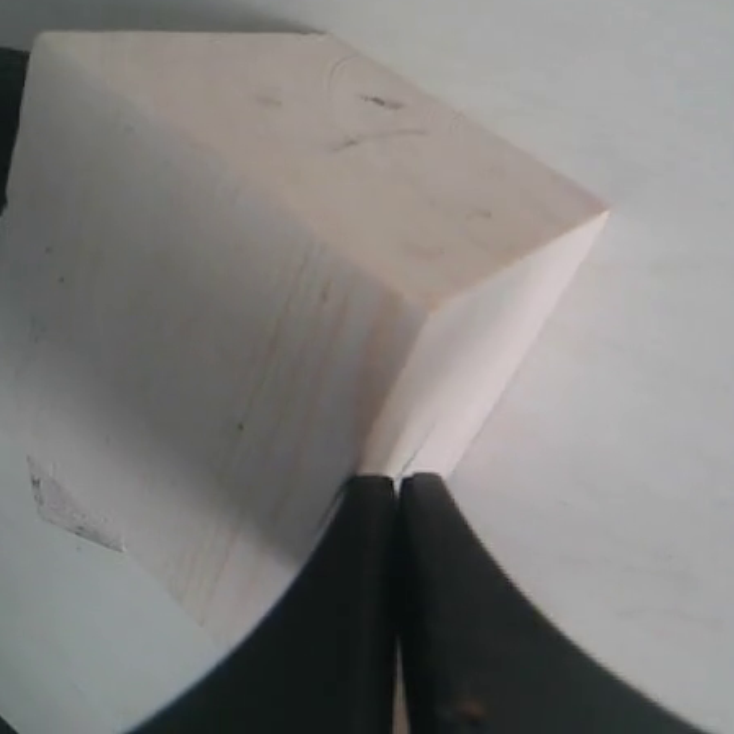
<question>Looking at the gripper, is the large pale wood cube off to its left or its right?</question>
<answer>left</answer>
